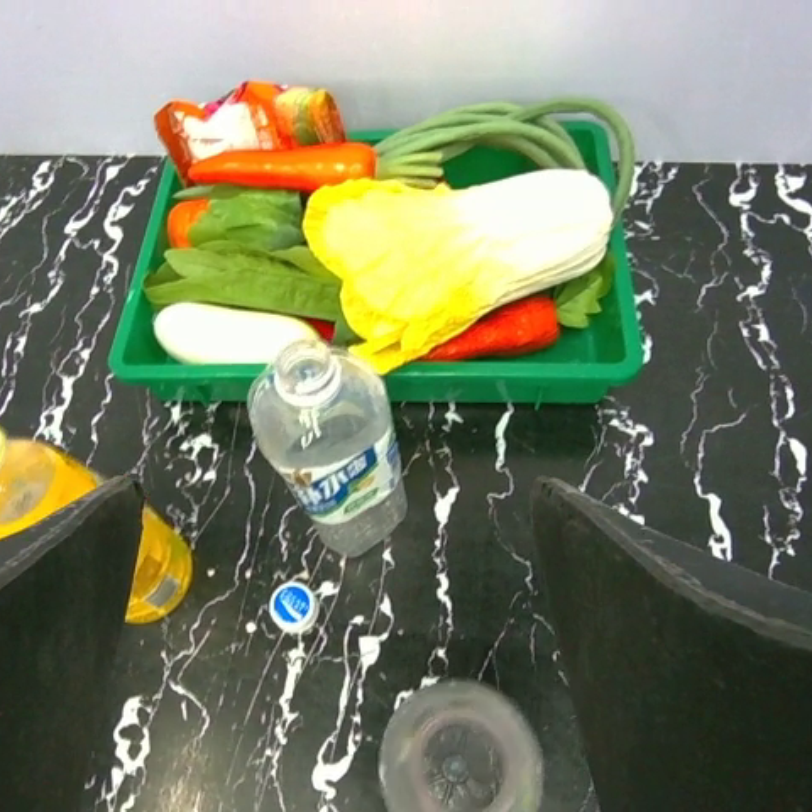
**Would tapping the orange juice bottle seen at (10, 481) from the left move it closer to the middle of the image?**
yes

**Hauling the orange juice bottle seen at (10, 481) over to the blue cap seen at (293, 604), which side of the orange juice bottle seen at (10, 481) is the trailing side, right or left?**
left

